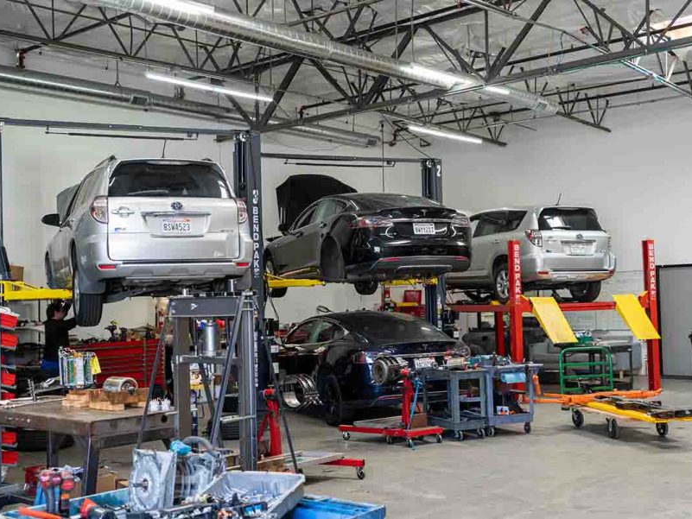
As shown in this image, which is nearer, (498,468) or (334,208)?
(498,468)

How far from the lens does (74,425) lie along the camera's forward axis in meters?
4.65

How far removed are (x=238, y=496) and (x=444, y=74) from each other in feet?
29.9

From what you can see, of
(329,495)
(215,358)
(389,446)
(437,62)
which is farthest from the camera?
(437,62)

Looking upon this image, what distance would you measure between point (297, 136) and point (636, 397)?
10.2 metres

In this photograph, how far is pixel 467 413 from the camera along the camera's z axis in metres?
9.58

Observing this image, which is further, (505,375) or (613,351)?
(613,351)

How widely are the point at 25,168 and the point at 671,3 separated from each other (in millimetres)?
10423

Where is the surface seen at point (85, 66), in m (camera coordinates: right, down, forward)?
(-4.59, -3.42, 14.89)

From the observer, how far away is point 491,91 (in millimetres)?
13389

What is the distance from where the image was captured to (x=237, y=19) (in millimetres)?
9666

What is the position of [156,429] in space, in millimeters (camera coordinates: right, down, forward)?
(-1104, 994, 4919)

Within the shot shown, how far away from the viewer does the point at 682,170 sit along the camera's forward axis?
56.6ft

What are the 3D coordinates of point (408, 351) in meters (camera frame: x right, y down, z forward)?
(0.73, 1.07, 9.85)

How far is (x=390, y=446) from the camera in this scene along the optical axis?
894 centimetres

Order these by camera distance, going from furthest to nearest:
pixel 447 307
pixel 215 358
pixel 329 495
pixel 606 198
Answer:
pixel 606 198 → pixel 447 307 → pixel 329 495 → pixel 215 358

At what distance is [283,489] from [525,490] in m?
3.31

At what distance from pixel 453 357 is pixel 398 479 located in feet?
8.25

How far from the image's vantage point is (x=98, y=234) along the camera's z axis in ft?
24.0

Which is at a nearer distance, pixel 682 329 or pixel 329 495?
pixel 329 495

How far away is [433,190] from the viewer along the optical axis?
39.0ft

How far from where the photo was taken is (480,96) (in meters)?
16.4

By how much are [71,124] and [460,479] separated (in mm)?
5059
